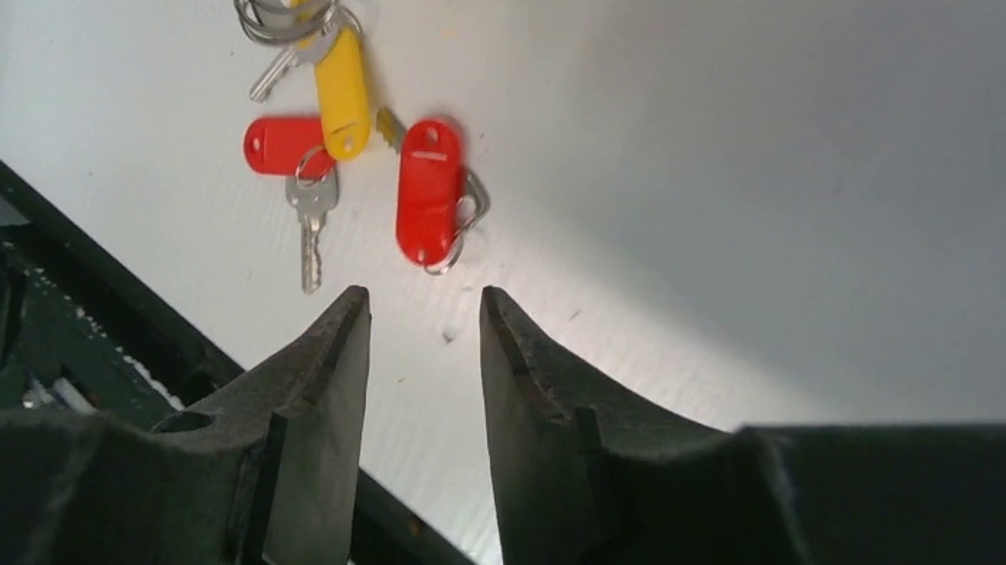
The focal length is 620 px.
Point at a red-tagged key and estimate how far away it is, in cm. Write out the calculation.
Location: (283, 139)
Edges: (289, 117), (289, 175)
Span in pixels = 175 − 117 = 58 px
Real span ≈ 2.2 cm
Depth = focal length × real span ÷ span in pixels = 620 × 2.2 ÷ 58 = 23.5 cm
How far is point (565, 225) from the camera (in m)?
0.189
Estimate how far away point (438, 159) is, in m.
0.203
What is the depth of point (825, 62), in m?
0.150
